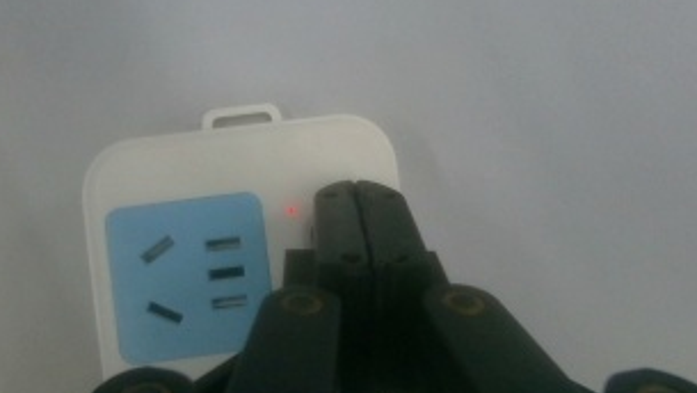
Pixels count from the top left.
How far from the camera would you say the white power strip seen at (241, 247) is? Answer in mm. 108 mm
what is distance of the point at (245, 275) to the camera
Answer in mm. 109 mm
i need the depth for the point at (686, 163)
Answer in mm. 154 mm
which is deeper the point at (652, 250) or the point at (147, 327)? The point at (652, 250)
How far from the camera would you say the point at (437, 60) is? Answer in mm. 144 mm
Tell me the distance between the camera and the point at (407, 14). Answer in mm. 143 mm
